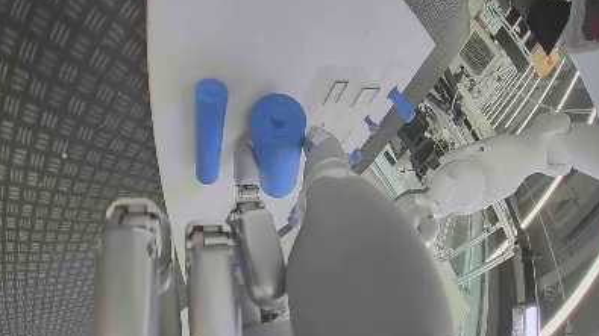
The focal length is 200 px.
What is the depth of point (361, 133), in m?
0.30
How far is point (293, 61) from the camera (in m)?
0.11
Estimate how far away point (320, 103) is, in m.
0.16
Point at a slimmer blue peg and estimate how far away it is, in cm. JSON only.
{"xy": [210, 129], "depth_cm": 8.5}
